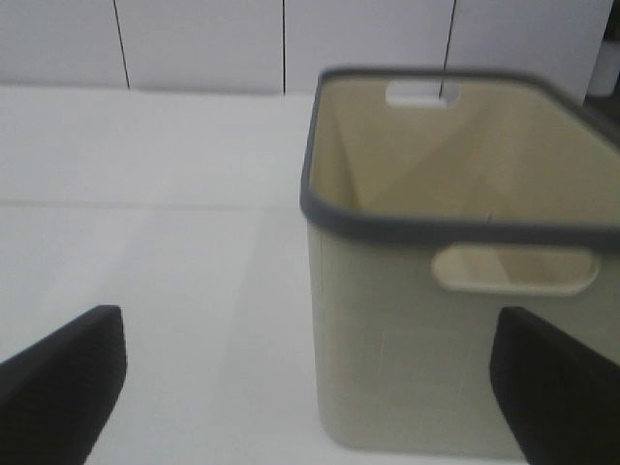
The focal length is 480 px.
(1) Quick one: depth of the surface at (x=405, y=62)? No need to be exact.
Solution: 109 centimetres
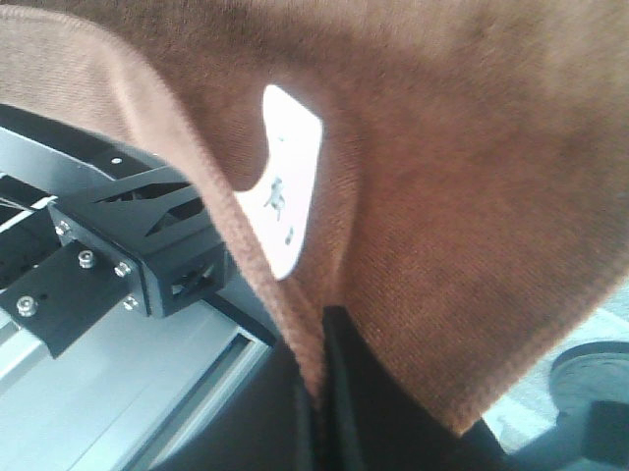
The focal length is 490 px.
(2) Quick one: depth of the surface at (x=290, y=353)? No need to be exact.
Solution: 9 centimetres
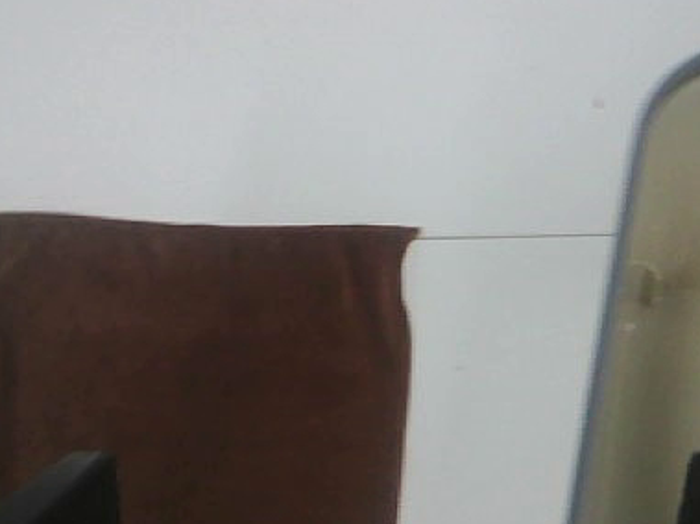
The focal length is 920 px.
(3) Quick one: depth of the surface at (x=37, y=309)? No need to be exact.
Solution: 59 centimetres
